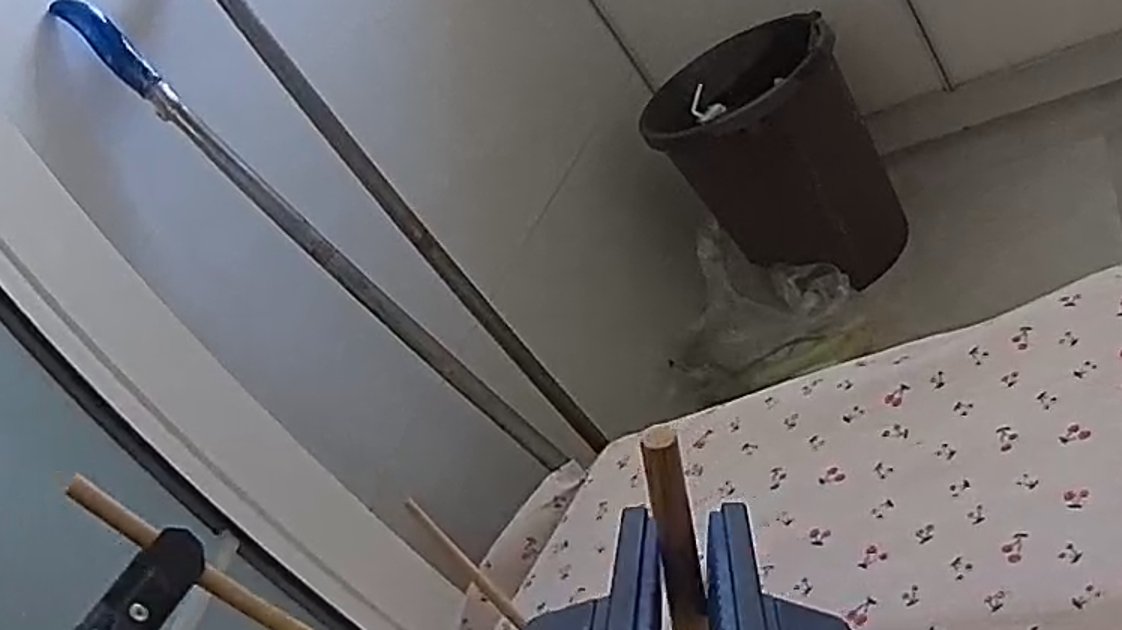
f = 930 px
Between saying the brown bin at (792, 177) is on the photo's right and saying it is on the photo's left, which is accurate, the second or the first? the first
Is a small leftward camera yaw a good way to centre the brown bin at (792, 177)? no
